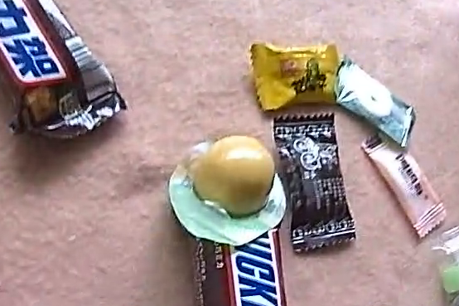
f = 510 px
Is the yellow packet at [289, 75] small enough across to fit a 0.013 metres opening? No.
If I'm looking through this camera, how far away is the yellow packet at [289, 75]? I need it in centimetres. 20.4 centimetres.
